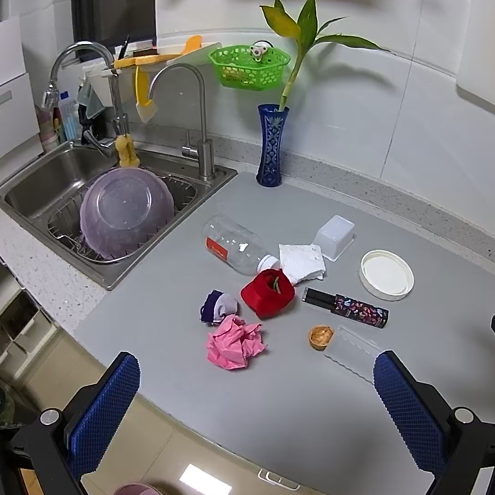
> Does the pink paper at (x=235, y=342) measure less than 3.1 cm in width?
No.
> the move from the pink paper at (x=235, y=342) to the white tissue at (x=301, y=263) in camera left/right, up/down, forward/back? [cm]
right 9.1 / up 9.5 / forward 10.5
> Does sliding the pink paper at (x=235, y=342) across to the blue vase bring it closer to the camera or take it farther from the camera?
farther
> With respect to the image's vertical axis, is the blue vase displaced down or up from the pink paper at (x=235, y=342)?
up
